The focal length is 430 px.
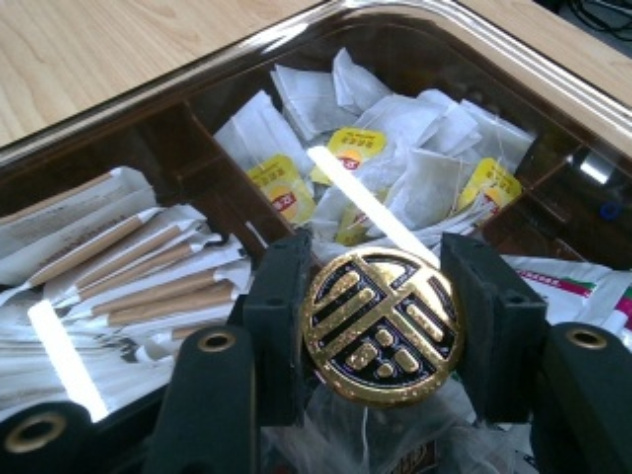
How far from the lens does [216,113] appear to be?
0.205 meters

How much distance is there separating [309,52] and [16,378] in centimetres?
18.1

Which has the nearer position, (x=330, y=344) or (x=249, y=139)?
(x=330, y=344)

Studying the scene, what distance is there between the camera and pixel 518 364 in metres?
0.070

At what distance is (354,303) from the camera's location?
0.083 metres

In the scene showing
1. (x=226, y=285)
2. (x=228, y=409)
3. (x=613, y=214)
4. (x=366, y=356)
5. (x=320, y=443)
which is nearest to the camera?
(x=228, y=409)

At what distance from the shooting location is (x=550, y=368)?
0.209 feet

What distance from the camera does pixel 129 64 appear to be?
291 mm

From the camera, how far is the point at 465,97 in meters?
0.214

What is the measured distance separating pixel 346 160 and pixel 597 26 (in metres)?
1.696

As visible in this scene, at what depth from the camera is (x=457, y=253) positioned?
88 millimetres

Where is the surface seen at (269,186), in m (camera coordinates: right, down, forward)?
(-0.020, -0.023, 0.194)

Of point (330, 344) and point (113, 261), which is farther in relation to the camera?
point (113, 261)

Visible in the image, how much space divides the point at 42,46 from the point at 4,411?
0.873ft

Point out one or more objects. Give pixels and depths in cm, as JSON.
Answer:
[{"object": "tea bags", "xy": [415, 149], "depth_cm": 17.6}, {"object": "round gold-and-black medallion", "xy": [382, 326], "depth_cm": 8.0}]

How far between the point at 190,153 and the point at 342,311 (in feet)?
0.511

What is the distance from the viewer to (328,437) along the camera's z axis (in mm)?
121

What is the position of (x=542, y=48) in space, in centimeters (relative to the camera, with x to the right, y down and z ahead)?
(16.8, -14.0, 30.8)
